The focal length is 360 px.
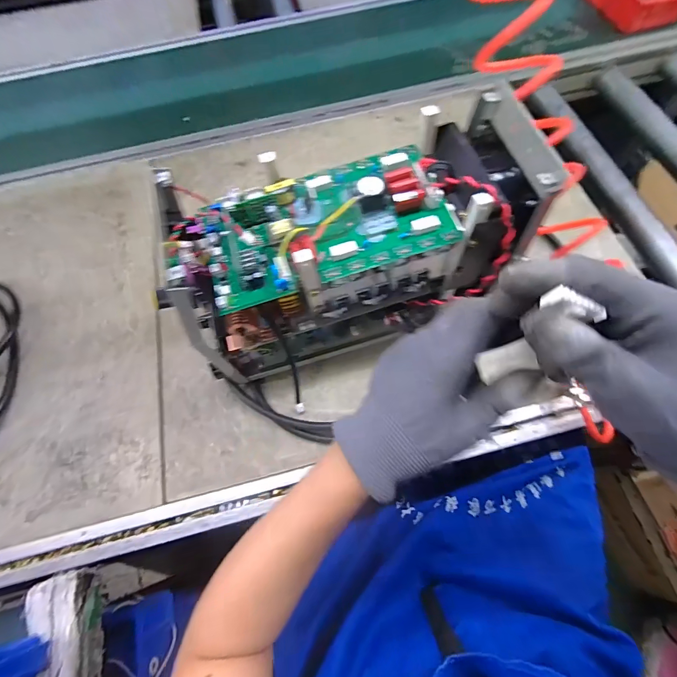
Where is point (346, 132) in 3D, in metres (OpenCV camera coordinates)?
(0.017, -0.394, 0.682)

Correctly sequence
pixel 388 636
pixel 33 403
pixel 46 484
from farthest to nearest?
pixel 33 403
pixel 46 484
pixel 388 636

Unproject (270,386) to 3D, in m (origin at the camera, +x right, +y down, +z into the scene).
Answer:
(-0.089, 0.062, 0.483)

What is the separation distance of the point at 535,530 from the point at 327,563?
27.1 centimetres

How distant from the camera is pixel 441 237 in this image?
0.33m

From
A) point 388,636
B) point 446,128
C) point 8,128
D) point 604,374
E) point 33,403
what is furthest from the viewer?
point 8,128

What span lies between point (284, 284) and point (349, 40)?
86.4 cm

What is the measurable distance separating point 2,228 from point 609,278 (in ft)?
2.68

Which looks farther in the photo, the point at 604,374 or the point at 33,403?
the point at 33,403

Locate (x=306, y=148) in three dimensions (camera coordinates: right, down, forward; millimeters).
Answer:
(-59, -354, 667)

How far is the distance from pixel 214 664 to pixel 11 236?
685 mm

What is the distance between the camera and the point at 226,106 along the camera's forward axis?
82.4 centimetres

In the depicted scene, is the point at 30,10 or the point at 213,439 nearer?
the point at 213,439

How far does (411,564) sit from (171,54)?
3.821 feet

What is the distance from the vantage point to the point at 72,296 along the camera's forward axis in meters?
0.56

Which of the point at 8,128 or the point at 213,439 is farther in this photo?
the point at 8,128

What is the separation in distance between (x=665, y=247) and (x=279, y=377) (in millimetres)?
628

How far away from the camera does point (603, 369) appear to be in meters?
0.17

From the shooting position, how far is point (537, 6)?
0.32m

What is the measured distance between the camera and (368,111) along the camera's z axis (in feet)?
2.32

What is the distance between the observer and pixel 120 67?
2.856 feet

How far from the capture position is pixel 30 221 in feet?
2.02

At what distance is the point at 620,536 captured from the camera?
2.942ft
